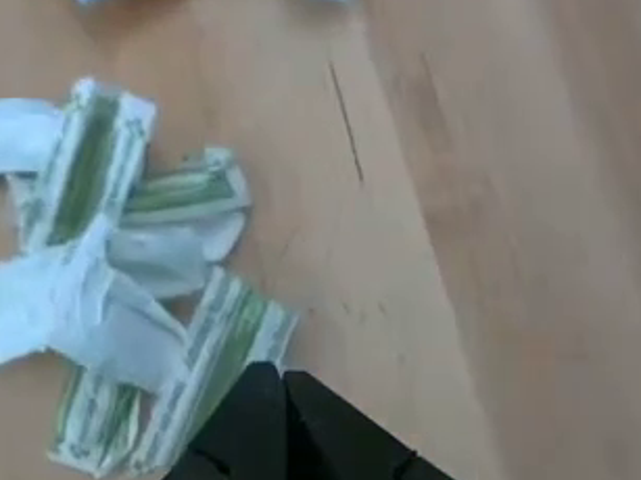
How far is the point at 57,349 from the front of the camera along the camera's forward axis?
147 mm

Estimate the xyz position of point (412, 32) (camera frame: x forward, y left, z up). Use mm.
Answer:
(184, -23, 54)

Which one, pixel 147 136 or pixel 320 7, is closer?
pixel 147 136

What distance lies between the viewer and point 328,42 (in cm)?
18.2

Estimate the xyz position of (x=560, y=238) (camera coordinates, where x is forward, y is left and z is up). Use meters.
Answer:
(0.171, -0.056, 0.000)

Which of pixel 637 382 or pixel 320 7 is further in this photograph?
pixel 320 7

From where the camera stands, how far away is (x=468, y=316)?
0.540ft

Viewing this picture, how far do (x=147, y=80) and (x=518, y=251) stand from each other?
0.103 m

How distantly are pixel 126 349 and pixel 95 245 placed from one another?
1.04 inches

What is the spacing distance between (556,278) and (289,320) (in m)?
0.064

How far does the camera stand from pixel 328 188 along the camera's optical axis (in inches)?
6.74

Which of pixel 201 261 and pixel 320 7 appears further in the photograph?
pixel 320 7

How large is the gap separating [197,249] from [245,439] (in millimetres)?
89

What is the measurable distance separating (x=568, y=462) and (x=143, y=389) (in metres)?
0.097

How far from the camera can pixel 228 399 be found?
9.0 centimetres

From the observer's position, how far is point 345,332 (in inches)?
6.37

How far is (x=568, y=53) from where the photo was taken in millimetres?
184

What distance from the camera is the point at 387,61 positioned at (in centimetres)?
18.1

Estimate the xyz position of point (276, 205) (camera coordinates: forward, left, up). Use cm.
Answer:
(17.0, 1.1, 0.8)

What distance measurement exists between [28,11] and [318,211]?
99 mm

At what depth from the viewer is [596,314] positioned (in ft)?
0.545
